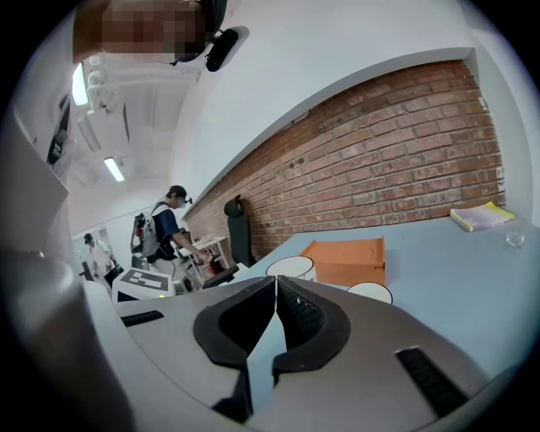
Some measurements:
Question: I want to know how far the spot at pixel <199, 308> is from the camera.
Answer: 58 mm.

Question: For this image, determine the depth of the spot at pixel <178, 148>.
Answer: 1984 mm.

Question: the spot at pixel <267, 246> or the spot at pixel <379, 229> nearer to camera
Answer: The spot at pixel <379, 229>.

Question: Given 700 mm, is the spot at pixel <183, 112> nearer the camera than that?
Answer: Nope.

Question: Find the depth of the spot at pixel <369, 182>.
Answer: 499 mm.

